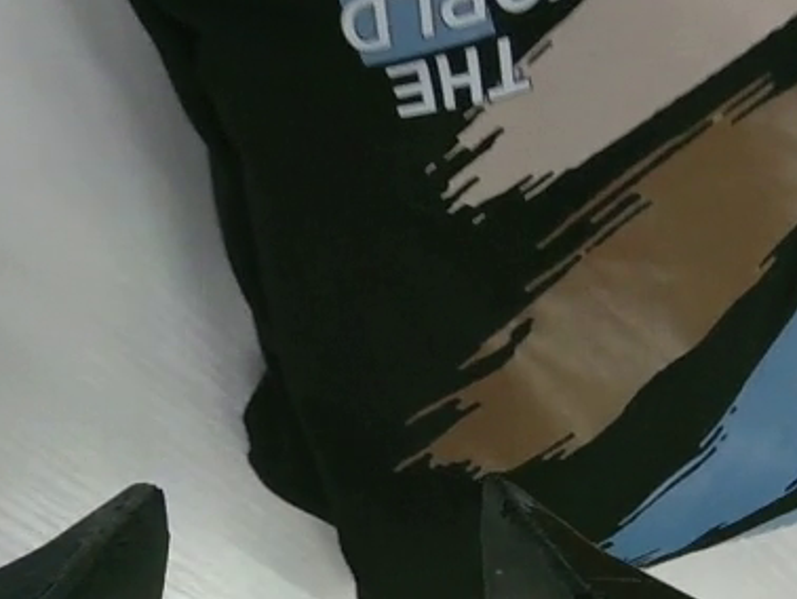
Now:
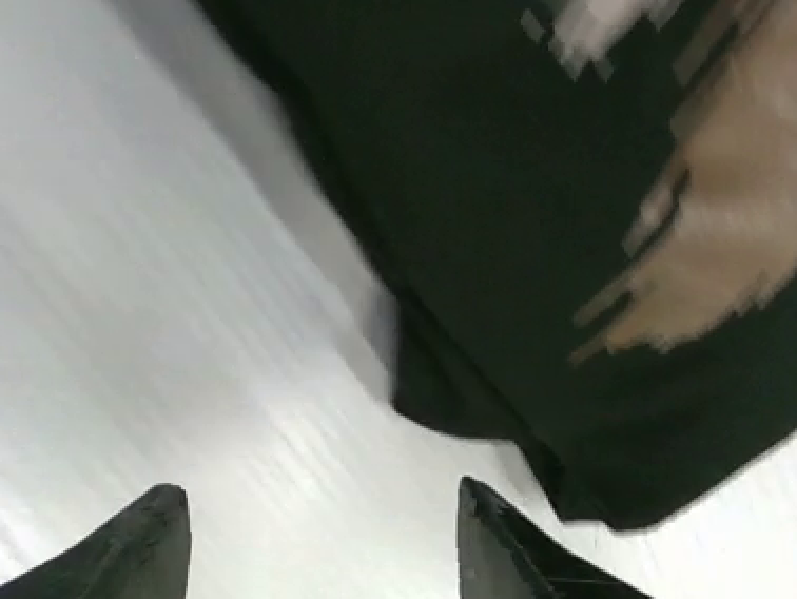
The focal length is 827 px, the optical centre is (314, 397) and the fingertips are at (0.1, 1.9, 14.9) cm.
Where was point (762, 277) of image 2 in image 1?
[569, 434]
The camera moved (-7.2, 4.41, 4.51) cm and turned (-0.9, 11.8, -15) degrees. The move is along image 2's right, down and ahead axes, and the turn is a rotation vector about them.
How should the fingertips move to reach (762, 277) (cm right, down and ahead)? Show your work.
Match in image 1: (569, 434)
Lens distortion: small
Corrected for the turn = (569, 434) rotated by (0.9, -11.8, 15) degrees = (377, 460)
Shift in x = 377 - 762 = -385 px
Pixels from centre = 377 - 314 = 63 px
Depth = (focal length · move right - pixels from centre · move ahead) / shift = (827 · (-7.2) - 63 · 4.51) / (-385) = (-5954.4 - 284.13) / (-385) = -6238.53 / (-385) = 16.2 cm
Right of the camera = (x - centre x) · depth / focal length = (762 - 314) · 16.2 / 827 = 8.8 cm
Down from the camera = (y - centre y) · depth / focal length = (277 - 397) · 16.2 / 827 = -2.4 cm
From the fingertips = (right, down, depth) - fingertips = (8.8, -2.4, 16.2) - (0.1, 1.9, 14.9) = (8.7, -4.3, 1.3) cm
Between the fingers? no
